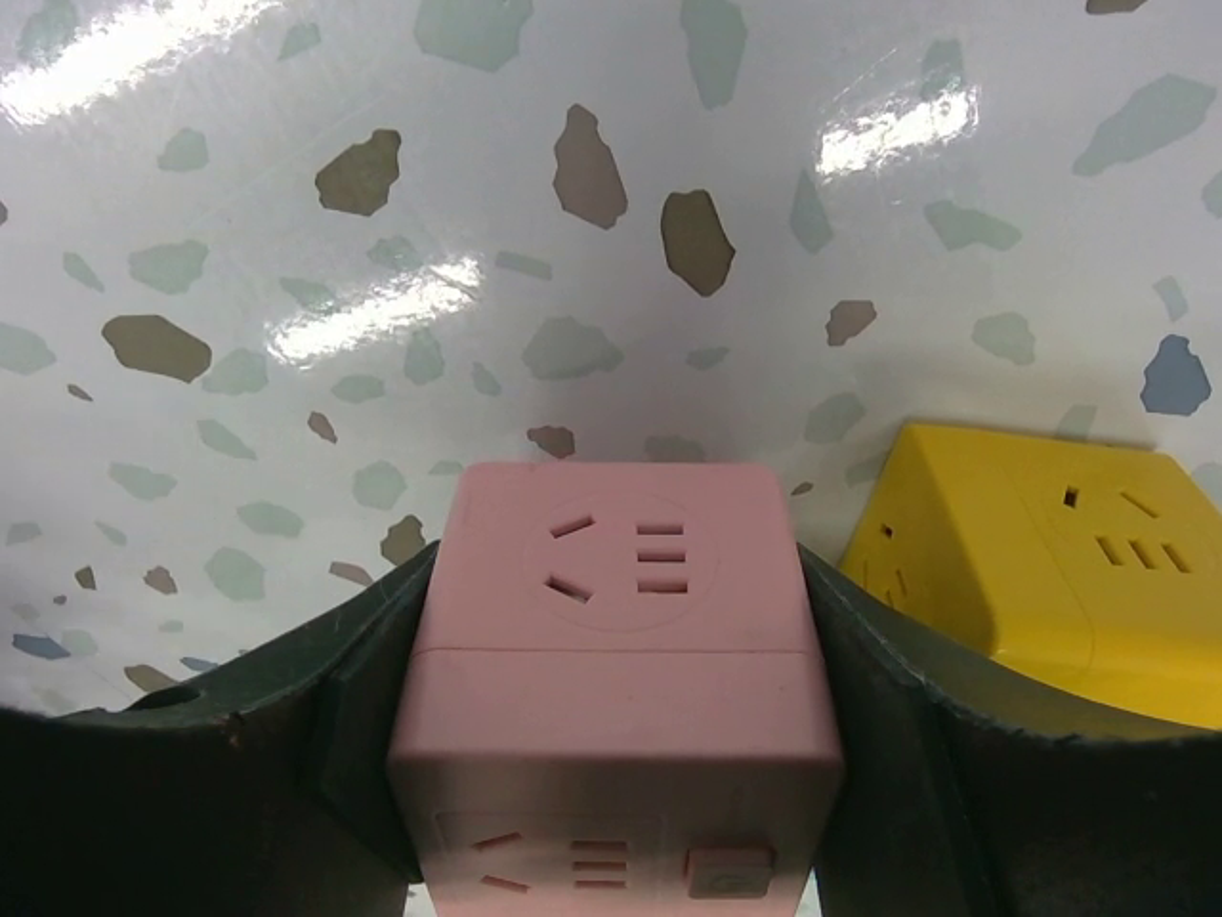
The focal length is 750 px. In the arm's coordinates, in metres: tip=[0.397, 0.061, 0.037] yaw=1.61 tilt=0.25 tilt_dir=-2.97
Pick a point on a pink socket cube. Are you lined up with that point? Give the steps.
Pink socket cube: pixel (621, 631)
Where the gripper would land: (619, 560)
Gap right in the picture ~ 0.002 m
Gap up in the picture ~ 0.020 m, after correcting for the viewing angle (in raw pixels, the point is below the landing spot)
Picture right, in the arm's axes = (cos(yaw), sin(yaw)) = (cos(1.61), sin(1.61)) = (-0.039, 0.999)
Picture up, in the arm's axes = (-sin(yaw), cos(yaw)) = (-0.999, -0.039)
Move = gap right * picture right + gap up * picture up = 0.002 * (-0.039, 0.999) + 0.020 * (-0.999, -0.039) = (-0.020, 0.001) m
Goal = tip + move = (0.397, 0.061) + (-0.020, 0.001) = (0.377, 0.062) m
Length of the move = sqrt((-0.020)**2 + 0.001**2) = 0.02002 m
Lined up (within 0.02 m)? 0.02002 >= 0.02, so no
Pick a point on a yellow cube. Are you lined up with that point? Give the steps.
Yellow cube: pixel (1041, 554)
Where the gripper would land: (619, 560)
Gap right in the picture ~ 0.074 m
Gap up in the picture ~ 0.013 m
Picture right, in the arm's axes = (cos(yaw), sin(yaw)) = (cos(1.61), sin(1.61)) = (-0.039, 0.999)
Picture up, in the arm's axes = (-sin(yaw), cos(yaw)) = (-0.999, -0.039)
Move = gap right * picture right + gap up * picture up = 0.074 * (-0.039, 0.999) + 0.013 * (-0.999, -0.039) = (-0.016, 0.073) m
Goal = tip + move = (0.397, 0.061) + (-0.016, 0.073) = (0.381, 0.134) m
Length of the move = sqrt((-0.016)**2 + 0.073**2) = 0.075 m
Lined up (within 0.02 m)? 0.075 >= 0.02, so no
